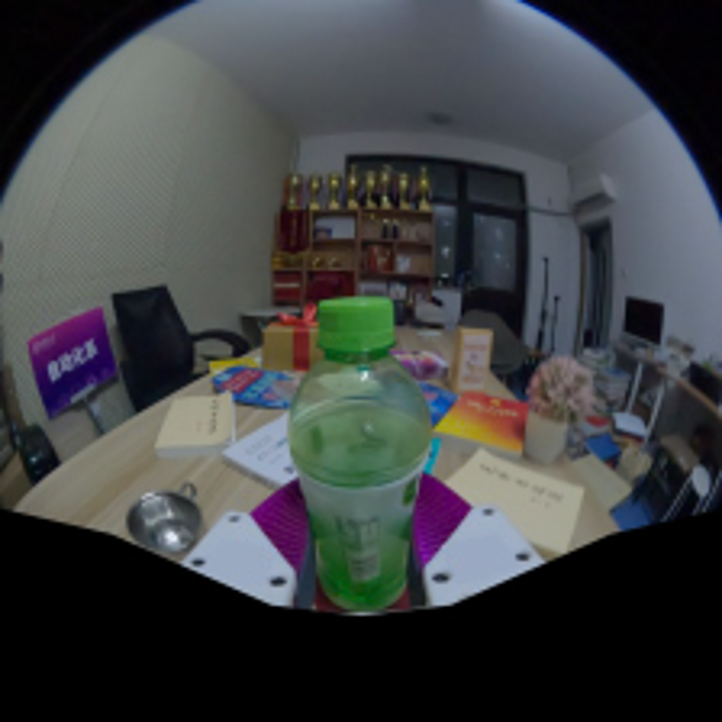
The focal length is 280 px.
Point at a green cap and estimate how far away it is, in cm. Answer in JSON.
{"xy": [356, 323], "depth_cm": 8.6}
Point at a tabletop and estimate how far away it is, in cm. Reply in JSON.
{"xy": [195, 472], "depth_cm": 30.9}
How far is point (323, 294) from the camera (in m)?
3.064
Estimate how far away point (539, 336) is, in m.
3.030
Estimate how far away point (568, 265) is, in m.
2.784
